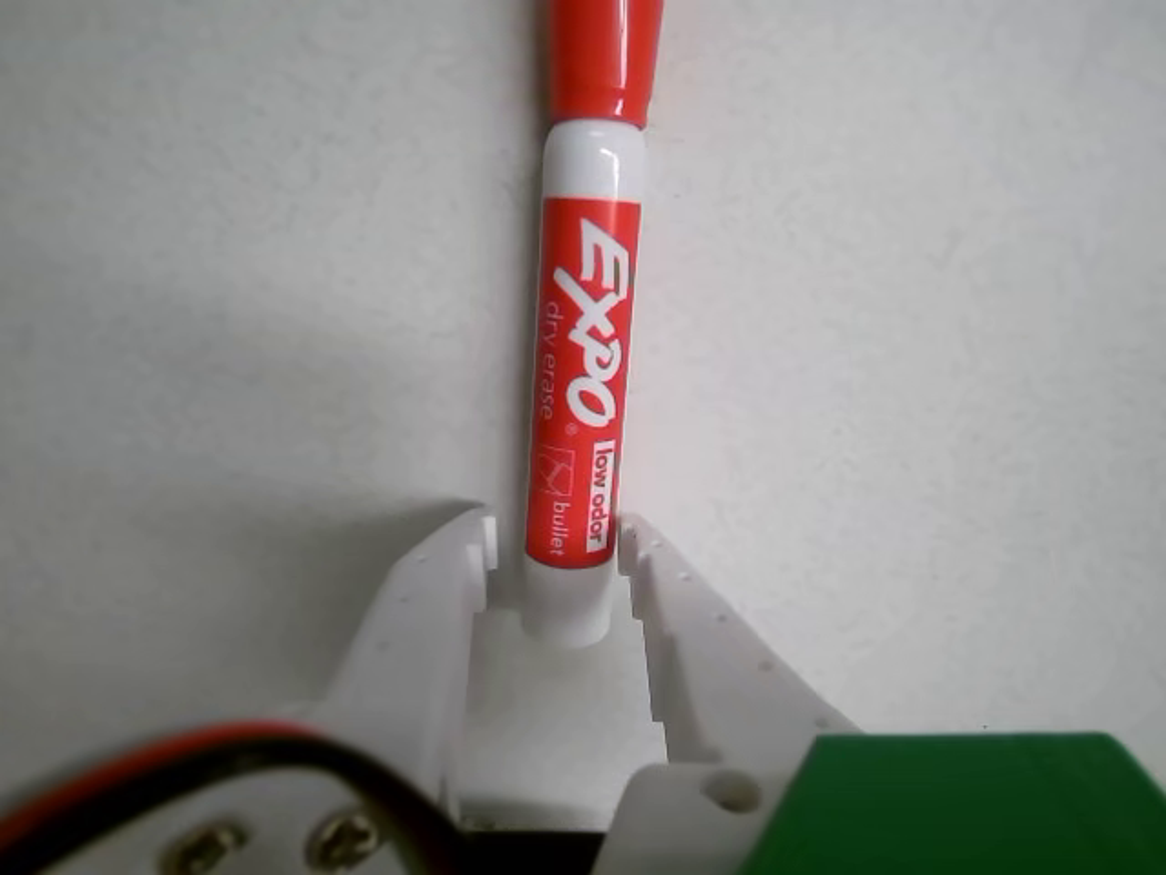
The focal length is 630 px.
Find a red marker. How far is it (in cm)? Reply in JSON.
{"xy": [602, 37], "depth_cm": 10.0}
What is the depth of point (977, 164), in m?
0.12
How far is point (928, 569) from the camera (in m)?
0.14
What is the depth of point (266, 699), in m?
0.15
